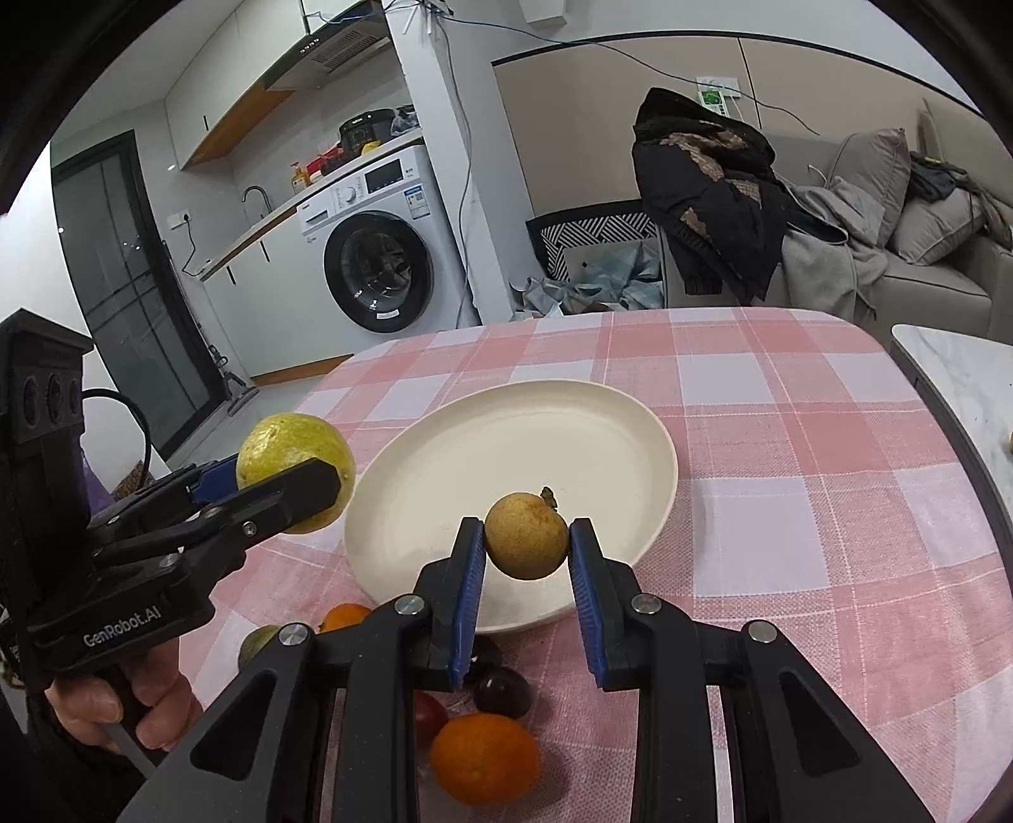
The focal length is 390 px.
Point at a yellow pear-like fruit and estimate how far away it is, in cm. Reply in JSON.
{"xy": [525, 532], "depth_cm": 10.8}
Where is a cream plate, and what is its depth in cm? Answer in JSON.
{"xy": [585, 441], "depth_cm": 25.0}
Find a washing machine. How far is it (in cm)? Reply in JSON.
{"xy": [371, 252], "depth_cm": 138.5}
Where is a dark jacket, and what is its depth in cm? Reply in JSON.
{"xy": [708, 184], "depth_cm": 62.2}
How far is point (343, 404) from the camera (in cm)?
41.8
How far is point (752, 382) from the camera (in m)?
0.26
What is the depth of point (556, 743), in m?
0.12
